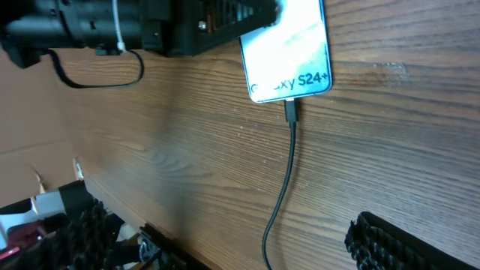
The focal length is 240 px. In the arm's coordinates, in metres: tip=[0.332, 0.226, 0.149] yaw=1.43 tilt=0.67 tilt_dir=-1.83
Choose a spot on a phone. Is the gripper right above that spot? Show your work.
Phone: pixel (286, 53)
Going straight down, the gripper lands at: (350, 125)
Gap right in the image ≈ -0.062 m
Gap up in the image ≈ 0.058 m
Image right, in the arm's axes = (cos(yaw), sin(yaw)) = (cos(1.43), sin(1.43)) = (0.140, 0.990)
Image up, in the arm's axes = (-sin(yaw), cos(yaw)) = (-0.990, 0.140)
Move = gap right × image right + gap up × image up = -0.062 × (0.140, 0.990) + 0.058 × (-0.990, 0.140) = (-0.066, -0.053) m
New position = tip + move = (0.332, 0.226) + (-0.066, -0.053) = (0.266, 0.173) m
Distance to move = √((-0.066)² + (-0.053)²) = 0.085 m
Lined up (within 0.02 m)? 0.085 ≥ 0.02, so no
